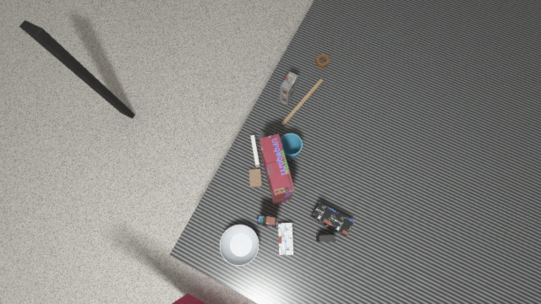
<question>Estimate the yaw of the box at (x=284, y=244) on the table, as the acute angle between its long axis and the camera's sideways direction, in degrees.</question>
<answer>about 89 deg</answer>
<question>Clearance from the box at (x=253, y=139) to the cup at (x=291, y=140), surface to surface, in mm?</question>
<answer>about 84 mm</answer>
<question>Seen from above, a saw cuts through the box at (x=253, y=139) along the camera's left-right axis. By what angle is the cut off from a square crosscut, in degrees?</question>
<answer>about 10 deg</answer>
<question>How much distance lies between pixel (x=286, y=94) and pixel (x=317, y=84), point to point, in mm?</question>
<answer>about 178 mm</answer>
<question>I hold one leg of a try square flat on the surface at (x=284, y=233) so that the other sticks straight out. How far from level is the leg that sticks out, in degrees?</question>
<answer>about 90 deg</answer>
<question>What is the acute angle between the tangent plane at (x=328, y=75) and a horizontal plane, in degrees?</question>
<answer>about 0 deg</answer>
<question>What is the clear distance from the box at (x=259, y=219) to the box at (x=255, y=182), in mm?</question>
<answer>about 116 mm</answer>
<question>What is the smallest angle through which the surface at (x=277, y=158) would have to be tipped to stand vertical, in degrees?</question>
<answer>about 90 deg</answer>
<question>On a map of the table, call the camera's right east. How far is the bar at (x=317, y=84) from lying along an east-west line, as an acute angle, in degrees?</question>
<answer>about 50 deg</answer>
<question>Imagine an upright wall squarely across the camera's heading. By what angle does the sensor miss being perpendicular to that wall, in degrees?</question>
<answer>about 17 deg</answer>
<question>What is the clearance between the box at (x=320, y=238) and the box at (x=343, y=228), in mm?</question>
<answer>about 19 mm</answer>
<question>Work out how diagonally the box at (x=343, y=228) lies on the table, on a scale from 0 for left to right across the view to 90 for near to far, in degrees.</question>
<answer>about 31 deg</answer>
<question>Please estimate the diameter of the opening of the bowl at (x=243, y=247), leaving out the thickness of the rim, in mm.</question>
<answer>about 127 mm</answer>
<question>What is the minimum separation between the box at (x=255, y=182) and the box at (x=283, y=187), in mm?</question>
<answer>about 14 mm</answer>
